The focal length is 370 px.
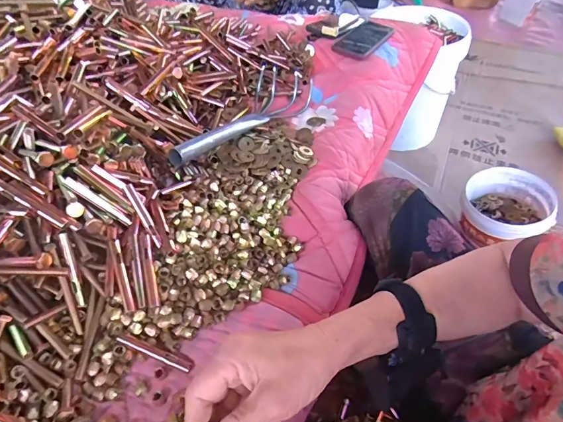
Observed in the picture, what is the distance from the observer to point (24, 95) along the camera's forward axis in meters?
0.539

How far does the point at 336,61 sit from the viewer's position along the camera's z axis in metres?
0.784

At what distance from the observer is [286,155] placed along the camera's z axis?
58.6cm

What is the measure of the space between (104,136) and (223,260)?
224mm

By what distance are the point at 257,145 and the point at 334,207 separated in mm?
174

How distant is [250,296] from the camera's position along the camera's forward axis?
0.431 metres

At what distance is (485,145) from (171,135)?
1187 mm

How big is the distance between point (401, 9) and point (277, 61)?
741 millimetres

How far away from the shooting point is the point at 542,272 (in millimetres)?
289

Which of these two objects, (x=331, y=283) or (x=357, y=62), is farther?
(x=357, y=62)

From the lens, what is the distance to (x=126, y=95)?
0.574 m

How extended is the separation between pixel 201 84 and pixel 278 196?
0.317m

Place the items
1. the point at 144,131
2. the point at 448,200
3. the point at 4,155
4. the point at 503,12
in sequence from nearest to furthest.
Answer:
the point at 4,155, the point at 144,131, the point at 448,200, the point at 503,12

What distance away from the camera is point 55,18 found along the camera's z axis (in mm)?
677

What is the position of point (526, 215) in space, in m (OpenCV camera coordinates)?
(0.650, 0.011, 0.947)

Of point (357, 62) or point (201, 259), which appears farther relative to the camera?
point (357, 62)

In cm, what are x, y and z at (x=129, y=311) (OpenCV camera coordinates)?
(-16.1, 10.7, 40.4)

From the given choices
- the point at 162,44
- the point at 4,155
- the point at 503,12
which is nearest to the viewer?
the point at 4,155

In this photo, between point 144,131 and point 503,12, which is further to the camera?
point 503,12

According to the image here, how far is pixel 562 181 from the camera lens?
119.1 cm

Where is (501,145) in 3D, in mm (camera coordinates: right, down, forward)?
(810, -243, 1325)

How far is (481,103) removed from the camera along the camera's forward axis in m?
1.498

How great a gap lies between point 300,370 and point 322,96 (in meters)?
0.560
